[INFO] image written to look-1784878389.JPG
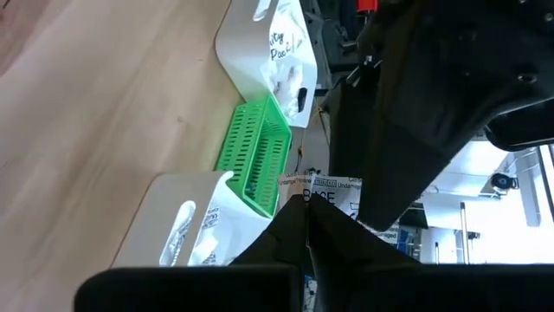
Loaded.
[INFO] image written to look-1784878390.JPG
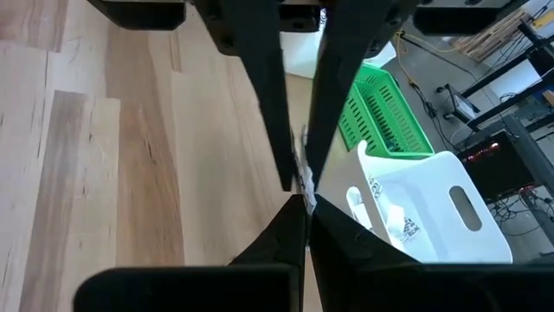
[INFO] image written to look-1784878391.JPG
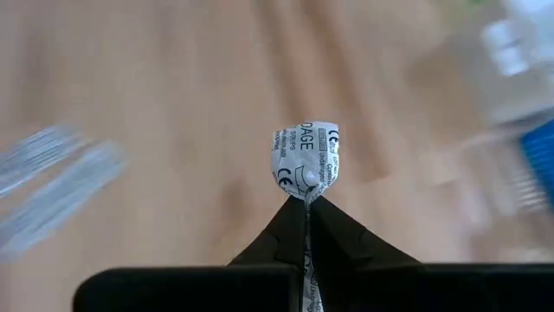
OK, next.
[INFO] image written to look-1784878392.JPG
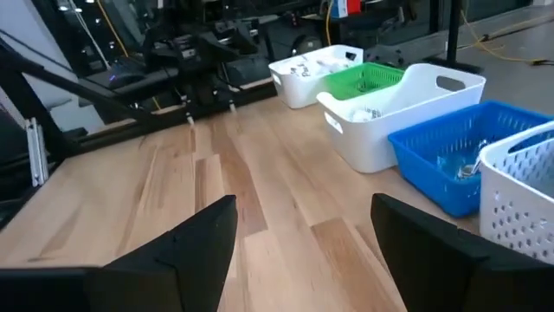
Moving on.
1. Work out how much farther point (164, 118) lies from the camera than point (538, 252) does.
19.5 inches
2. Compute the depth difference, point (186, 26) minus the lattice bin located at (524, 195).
14.6 inches
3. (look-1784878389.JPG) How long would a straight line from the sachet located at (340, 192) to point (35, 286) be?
8.5 inches
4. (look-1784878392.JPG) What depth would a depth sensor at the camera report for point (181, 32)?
22.2 inches
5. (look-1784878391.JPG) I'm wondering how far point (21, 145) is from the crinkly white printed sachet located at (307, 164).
8.7 inches
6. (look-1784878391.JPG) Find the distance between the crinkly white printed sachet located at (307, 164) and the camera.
4.0 inches
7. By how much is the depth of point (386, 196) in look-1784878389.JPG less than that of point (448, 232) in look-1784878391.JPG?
6.2 inches
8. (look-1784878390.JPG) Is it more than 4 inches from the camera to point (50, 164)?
yes
